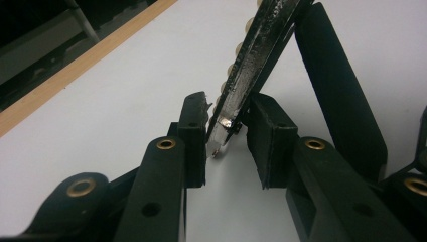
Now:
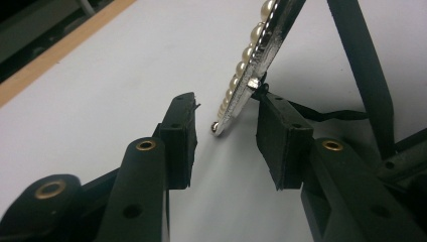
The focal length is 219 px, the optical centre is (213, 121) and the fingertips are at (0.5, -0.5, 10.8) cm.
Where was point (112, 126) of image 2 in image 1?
[119, 146]
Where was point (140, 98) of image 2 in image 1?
[145, 121]
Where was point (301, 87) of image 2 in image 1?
[294, 112]
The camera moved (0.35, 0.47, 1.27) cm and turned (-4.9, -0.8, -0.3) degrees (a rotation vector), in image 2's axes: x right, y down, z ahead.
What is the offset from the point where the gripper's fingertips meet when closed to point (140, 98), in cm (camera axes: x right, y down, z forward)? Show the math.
Same point in image 1: (145, 121)
Lens distortion: small
Corrected for the turn = (145, 121) rotated by (4.9, 0.8, 0.3) degrees = (148, 102)
Parallax in x = 148 - 140 = 8 px, too small to triangulate
Estimated depth ≈ 21.9 cm
Right of the camera = (x - centre x) × depth / focal length = (140 - 213) × 21.9 / 219 = -7.3 cm
Down from the camera = (y - centre y) × depth / focal length = (98 - 121) × 21.9 / 219 = -2.3 cm
Offset = (right, down, depth) - fingertips = (-7.3, -2.3, 21.9) - (0.5, -0.5, 10.8) = (-7.8, -1.8, 11.1) cm
Is that point where the fingertips would close? no
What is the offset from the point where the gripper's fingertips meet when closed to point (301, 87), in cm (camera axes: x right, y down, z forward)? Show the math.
Same point in image 1: (294, 112)
Lens distortion: small
Corrected for the turn = (294, 112) rotated by (4.9, 0.8, 0.3) degrees = (298, 93)
Parallax in y = 93 - 87 = 6 px, too small to triangulate
Estimated depth ≈ 19.1 cm
Right of the camera = (x - centre x) × depth / focal length = (301 - 213) × 19.1 / 219 = 7.7 cm
Down from the camera = (y - centre y) × depth / focal length = (87 - 121) × 19.1 / 219 = -3.0 cm
Offset = (right, down, depth) - fingertips = (7.7, -3.0, 19.1) - (0.5, -0.5, 10.8) = (7.2, -2.5, 8.3) cm
Is that point where the fingertips would close? no
